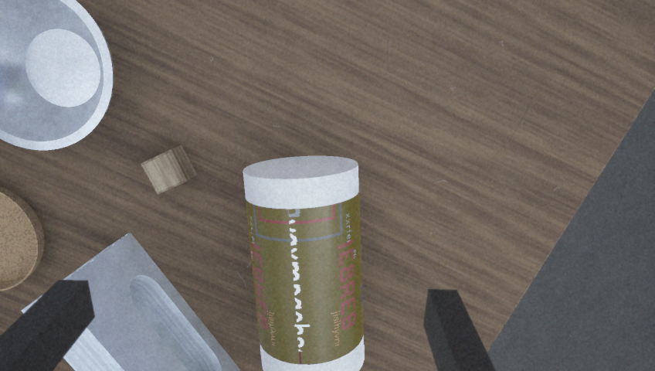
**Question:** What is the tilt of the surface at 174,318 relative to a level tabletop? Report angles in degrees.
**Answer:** 0 deg

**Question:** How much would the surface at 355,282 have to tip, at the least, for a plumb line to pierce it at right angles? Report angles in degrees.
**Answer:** 62 deg

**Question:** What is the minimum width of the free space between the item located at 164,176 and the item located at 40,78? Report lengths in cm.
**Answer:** 3.0cm

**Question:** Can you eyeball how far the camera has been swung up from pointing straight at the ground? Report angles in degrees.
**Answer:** 14 deg

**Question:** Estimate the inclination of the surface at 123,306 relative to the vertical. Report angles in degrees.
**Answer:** 0 deg

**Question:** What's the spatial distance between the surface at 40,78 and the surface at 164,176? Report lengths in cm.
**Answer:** 9.5cm

